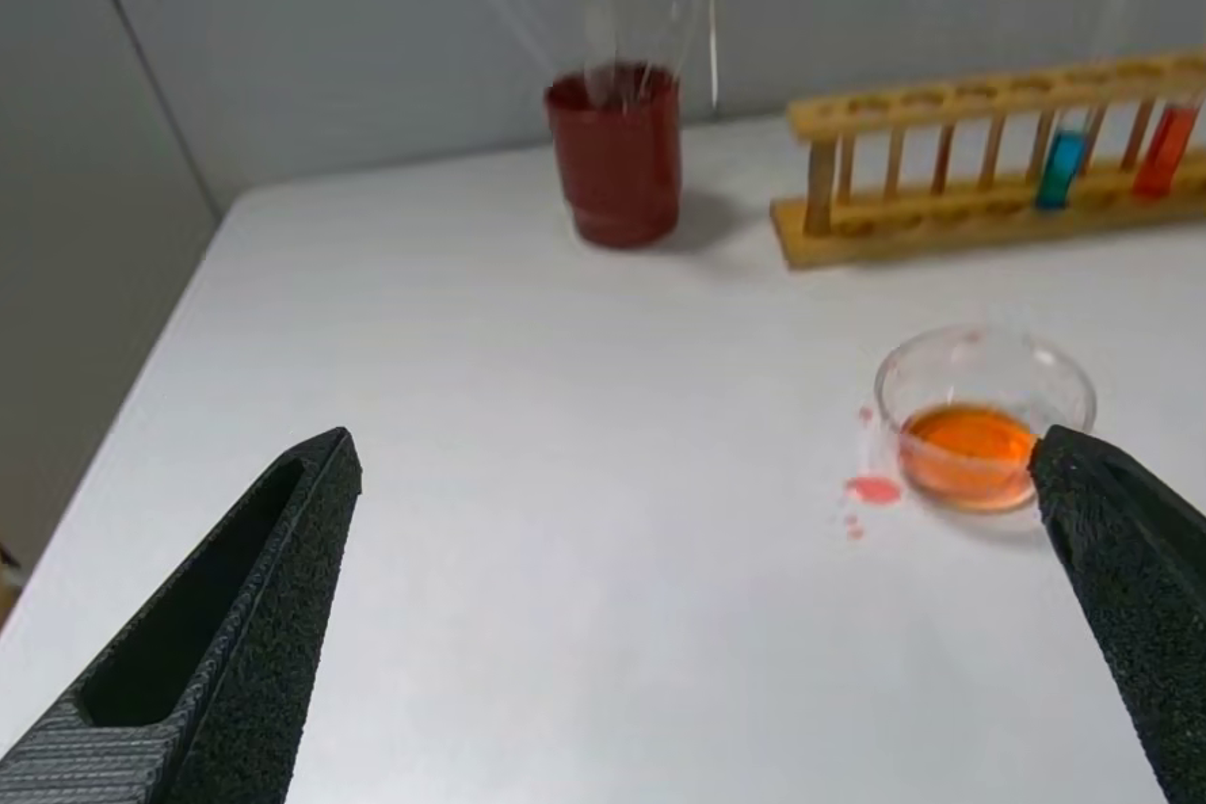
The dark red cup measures 0.074 meters across.
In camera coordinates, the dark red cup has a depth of 0.501 meters.
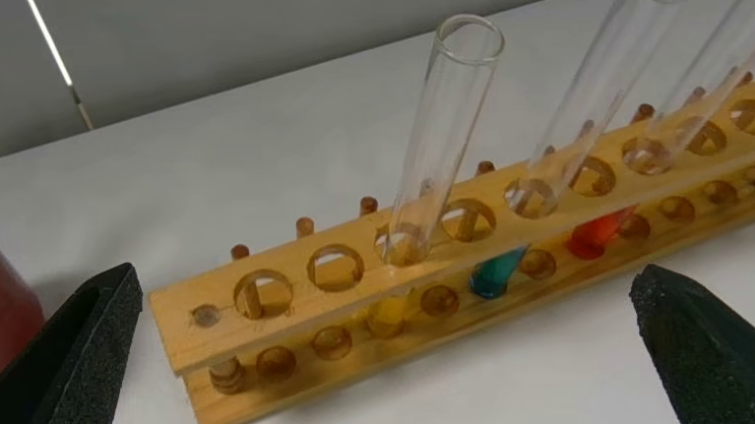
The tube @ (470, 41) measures 0.017 meters across.
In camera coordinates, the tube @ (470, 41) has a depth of 0.173 meters.
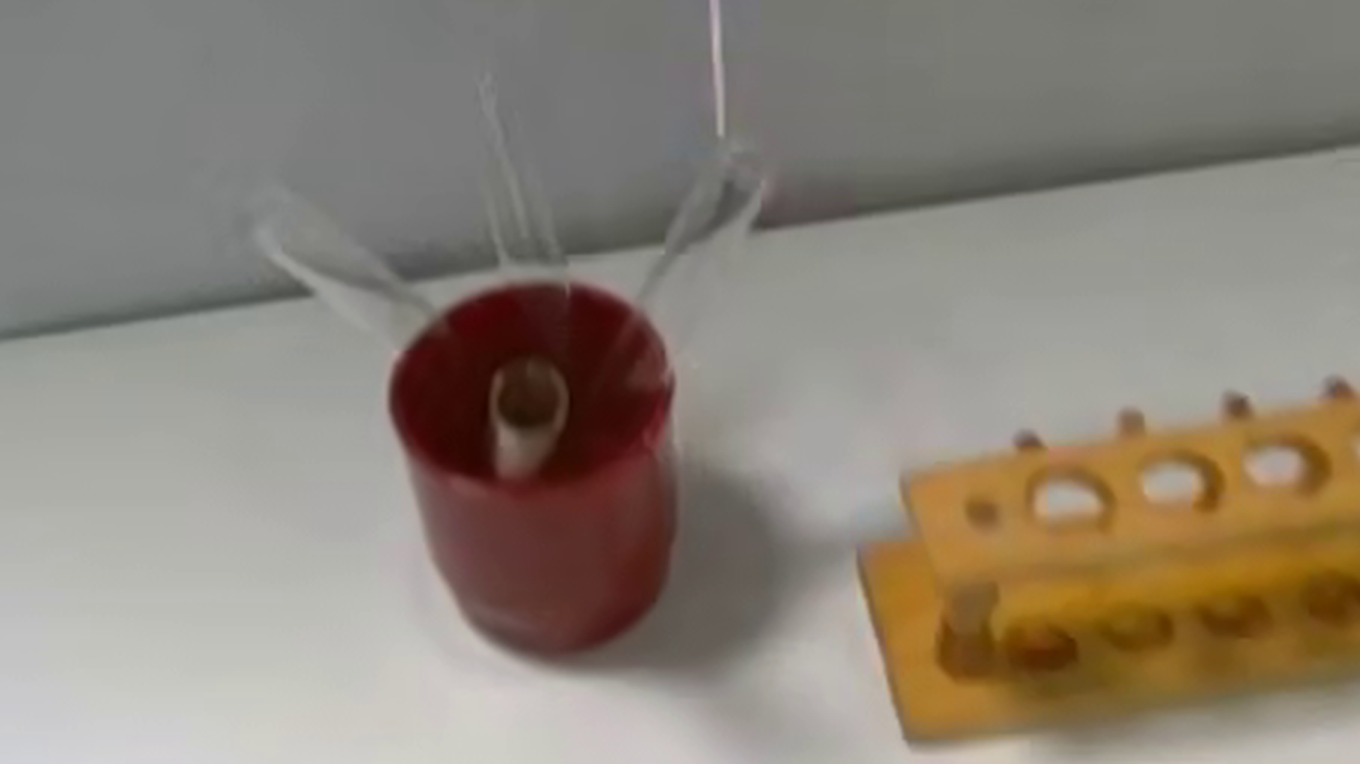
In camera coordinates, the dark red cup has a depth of 0.548 meters.
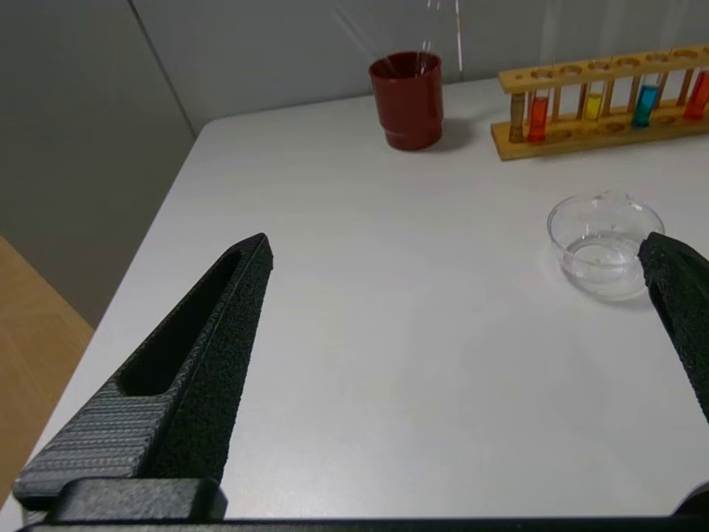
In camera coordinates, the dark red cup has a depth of 0.508 meters.
